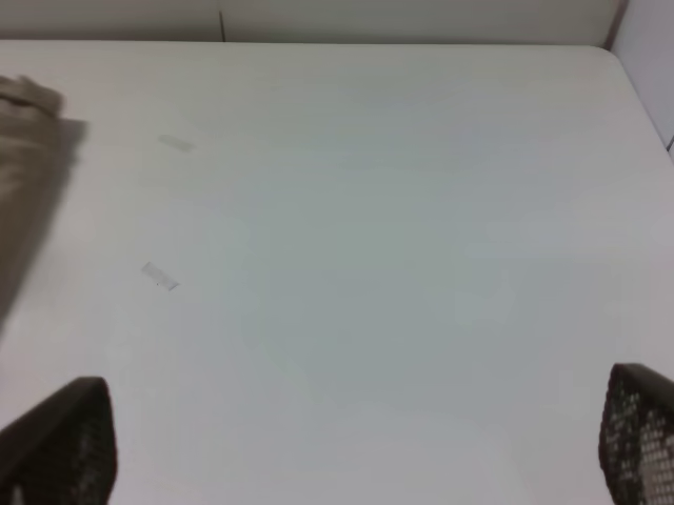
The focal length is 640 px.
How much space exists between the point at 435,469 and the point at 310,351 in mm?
96

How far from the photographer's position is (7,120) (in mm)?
486

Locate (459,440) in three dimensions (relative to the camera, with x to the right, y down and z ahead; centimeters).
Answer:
(6.4, 10.0, 34.5)

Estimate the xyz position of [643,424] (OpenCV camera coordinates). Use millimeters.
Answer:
(45, 25, 95)

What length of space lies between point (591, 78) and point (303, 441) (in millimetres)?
423

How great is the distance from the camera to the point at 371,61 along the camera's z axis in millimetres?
581

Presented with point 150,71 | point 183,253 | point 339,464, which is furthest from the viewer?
point 150,71

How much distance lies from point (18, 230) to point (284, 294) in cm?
17.6

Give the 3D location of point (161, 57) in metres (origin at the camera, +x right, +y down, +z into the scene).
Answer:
(-0.156, -0.172, 0.567)

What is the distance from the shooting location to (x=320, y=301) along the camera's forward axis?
0.401 metres

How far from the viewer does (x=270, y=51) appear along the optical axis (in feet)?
1.923

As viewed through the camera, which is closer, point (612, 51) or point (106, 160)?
point (106, 160)

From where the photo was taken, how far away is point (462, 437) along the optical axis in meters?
0.346

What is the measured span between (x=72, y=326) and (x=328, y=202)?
18.7cm

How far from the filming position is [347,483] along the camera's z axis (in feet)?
1.074

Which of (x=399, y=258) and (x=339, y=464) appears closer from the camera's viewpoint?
(x=339, y=464)

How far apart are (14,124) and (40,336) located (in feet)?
0.659

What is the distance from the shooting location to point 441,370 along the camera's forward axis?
0.372 m

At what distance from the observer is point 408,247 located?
1.425 feet

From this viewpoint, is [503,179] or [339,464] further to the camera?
[503,179]

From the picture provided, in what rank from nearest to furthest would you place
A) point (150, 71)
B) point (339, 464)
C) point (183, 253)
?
point (339, 464) → point (183, 253) → point (150, 71)

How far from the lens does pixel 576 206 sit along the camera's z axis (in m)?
0.466

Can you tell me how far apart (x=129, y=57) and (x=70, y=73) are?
5.1 centimetres
